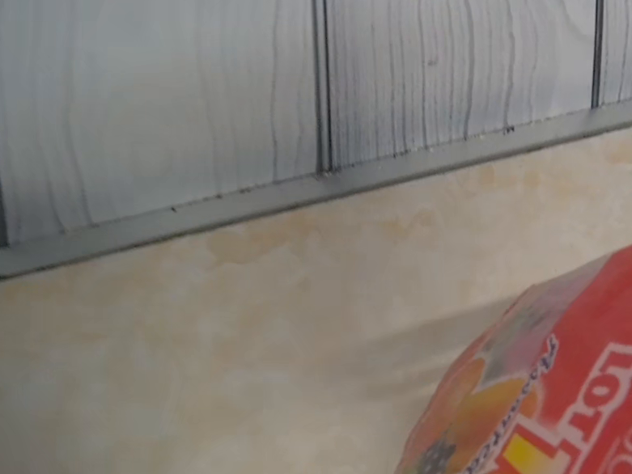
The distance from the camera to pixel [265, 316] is 40.9 centimetres.
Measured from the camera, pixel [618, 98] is 43.5 centimetres away.
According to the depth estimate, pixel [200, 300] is 42.2 centimetres from the camera.
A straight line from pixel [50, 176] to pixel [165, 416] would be 15.7 centimetres long.
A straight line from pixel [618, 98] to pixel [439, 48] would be 17.9 centimetres long.
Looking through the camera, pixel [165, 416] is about 39.0 centimetres away.
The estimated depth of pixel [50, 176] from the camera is 42.1 centimetres.
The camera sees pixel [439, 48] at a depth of 37.5 centimetres.
